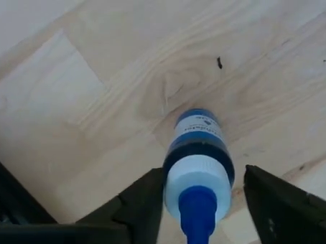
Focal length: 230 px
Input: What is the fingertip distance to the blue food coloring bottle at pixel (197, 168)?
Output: Around 0.015 meters to the blue food coloring bottle at pixel (197, 168).
